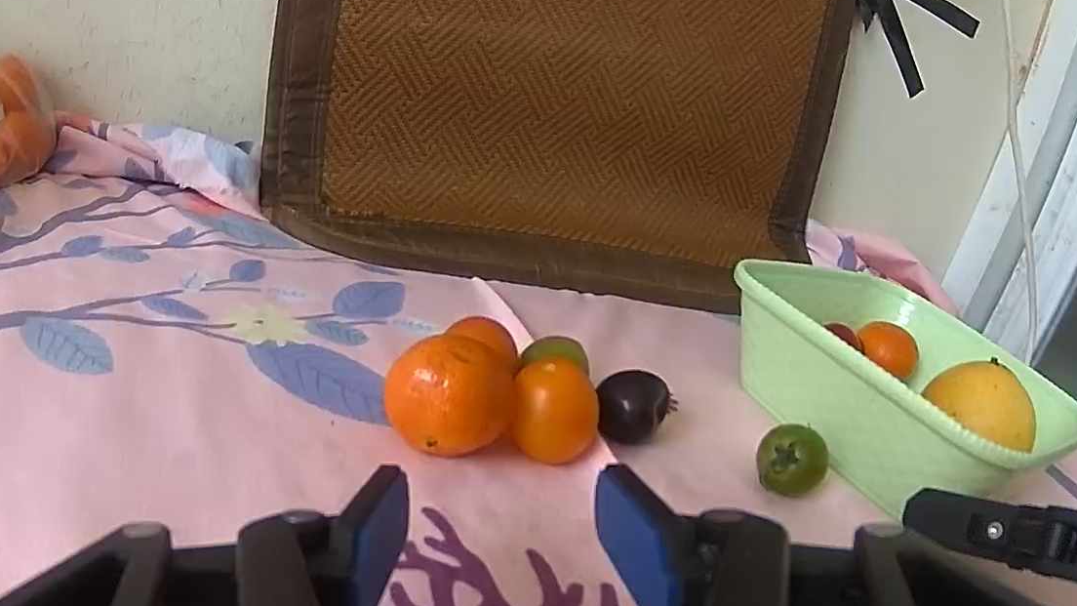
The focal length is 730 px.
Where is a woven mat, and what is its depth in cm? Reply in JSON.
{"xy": [552, 15], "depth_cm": 41.9}
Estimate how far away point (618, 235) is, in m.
0.469
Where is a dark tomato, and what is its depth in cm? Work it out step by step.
Location: (633, 404)
Edge pixels: (635, 370), (640, 445)
Size in pixels = sqrt((640 - 635)^2 + (445 - 370)^2) = 75 px
Physical size: about 2.8 cm
Distance = focal length * physical size / size in pixels = 730 * 2.8 / 75 = 27.3 cm
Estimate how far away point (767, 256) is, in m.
0.509
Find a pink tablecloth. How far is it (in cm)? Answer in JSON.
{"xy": [38, 423], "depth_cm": 18.0}
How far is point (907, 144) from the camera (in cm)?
56.6
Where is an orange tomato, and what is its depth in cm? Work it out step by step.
Location: (552, 409)
Edge pixels: (550, 464), (562, 357)
Size in pixels = sqrt((562 - 550)^2 + (464 - 357)^2) = 108 px
Physical size: about 3.6 cm
Distance = focal length * physical size / size in pixels = 730 * 3.6 / 108 = 24.3 cm
